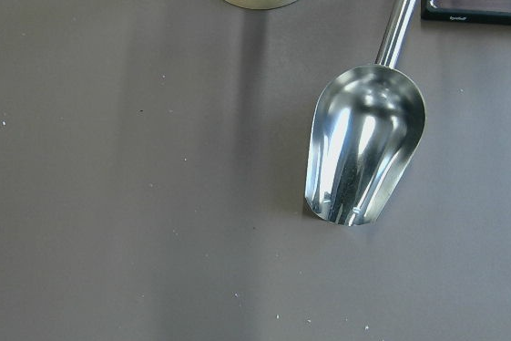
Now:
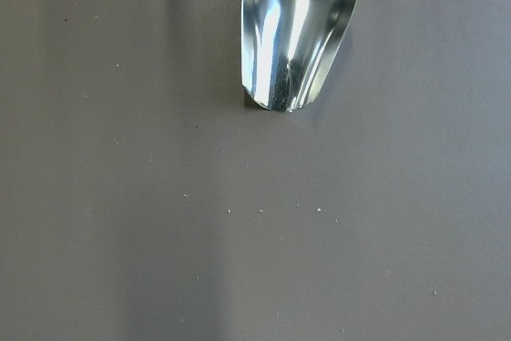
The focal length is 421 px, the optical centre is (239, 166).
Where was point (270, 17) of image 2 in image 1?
[337, 133]
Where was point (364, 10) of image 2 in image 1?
[427, 134]
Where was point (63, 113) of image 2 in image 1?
[128, 198]
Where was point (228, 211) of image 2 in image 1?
[276, 316]
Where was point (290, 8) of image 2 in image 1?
[357, 127]
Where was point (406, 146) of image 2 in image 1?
[460, 273]
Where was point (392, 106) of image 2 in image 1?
[448, 231]
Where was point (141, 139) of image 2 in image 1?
[199, 232]
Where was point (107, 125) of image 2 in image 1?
[169, 215]
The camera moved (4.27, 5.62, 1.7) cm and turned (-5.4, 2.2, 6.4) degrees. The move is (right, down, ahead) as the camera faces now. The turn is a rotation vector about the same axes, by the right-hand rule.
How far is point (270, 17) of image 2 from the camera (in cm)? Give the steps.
Match in image 1: (337, 133)
Lens distortion: small
Without the rotation = (337, 133) rotated by (5.4, -2.2, -6.4) degrees = (315, 83)
Shift in y = 83 − 17 = 66 px
Pixels from centre = 83 − 166 = -83 px
Depth = (focal length × move down − pixels from centre × move ahead) / shift = (421 × 5.62 − (-83) × 1.7) / 66 = (2366.02 − (-141.1)) / 66 = 2507.12 / 66 = 38.0 cm
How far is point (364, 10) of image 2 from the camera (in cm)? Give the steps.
Match in image 1: (427, 134)
Lens distortion: small
Without the rotation = (427, 134) rotated by (5.4, -2.2, -6.4) degrees = (403, 75)
Shift in y = 75 − 10 = 65 px
Pixels from centre = 75 − 166 = -91 px
Depth = (focal length × move down − pixels from centre × move ahead) / shift = (421 × 5.62 − (-91) × 1.7) / 65 = (2366.02 − (-154.7)) / 65 = 2520.72 / 65 = 38.8 cm
